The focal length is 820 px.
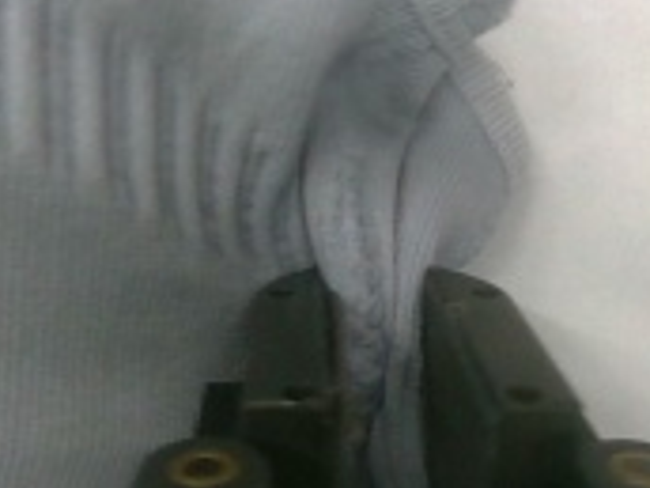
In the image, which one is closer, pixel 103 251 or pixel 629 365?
pixel 103 251

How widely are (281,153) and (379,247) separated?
2.0 cm

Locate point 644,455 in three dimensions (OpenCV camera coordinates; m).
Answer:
(0.028, 0.018, 0.071)

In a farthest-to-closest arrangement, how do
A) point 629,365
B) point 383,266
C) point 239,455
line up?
1. point 629,365
2. point 383,266
3. point 239,455

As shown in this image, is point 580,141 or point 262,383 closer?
point 262,383

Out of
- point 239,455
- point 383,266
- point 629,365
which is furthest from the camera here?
point 629,365

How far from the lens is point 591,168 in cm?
13.8

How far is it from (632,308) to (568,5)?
55 mm

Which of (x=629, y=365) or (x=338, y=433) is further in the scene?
(x=629, y=365)

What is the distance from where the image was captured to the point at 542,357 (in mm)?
83

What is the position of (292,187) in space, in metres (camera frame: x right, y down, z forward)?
(-0.005, -0.008, 0.115)

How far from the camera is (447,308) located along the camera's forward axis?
0.302 feet

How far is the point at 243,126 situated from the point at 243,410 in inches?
1.87

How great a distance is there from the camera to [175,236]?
0.359ft

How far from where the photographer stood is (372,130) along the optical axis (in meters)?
0.114

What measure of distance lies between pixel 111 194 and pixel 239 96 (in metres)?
0.022

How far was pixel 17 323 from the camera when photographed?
0.098 metres

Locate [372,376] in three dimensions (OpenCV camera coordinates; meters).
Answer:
(0.005, 0.016, 0.096)

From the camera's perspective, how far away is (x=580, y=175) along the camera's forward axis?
13.7 cm

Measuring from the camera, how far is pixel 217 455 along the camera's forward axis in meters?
0.071

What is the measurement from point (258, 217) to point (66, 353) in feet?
0.103

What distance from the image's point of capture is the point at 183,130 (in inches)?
4.35
